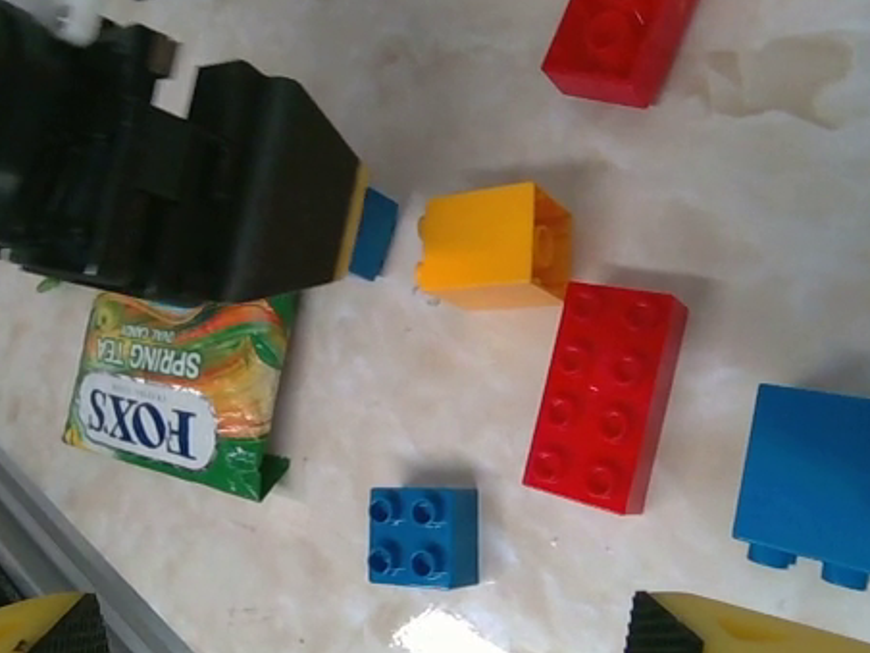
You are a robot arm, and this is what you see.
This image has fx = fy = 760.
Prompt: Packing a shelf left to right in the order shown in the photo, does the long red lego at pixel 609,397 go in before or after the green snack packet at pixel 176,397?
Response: After

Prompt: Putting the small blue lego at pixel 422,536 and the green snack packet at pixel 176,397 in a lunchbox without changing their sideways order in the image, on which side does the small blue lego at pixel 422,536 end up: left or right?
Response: Right

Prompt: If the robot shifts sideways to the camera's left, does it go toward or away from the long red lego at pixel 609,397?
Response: Away from

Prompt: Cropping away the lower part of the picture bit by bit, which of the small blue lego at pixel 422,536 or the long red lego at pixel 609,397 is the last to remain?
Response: The long red lego

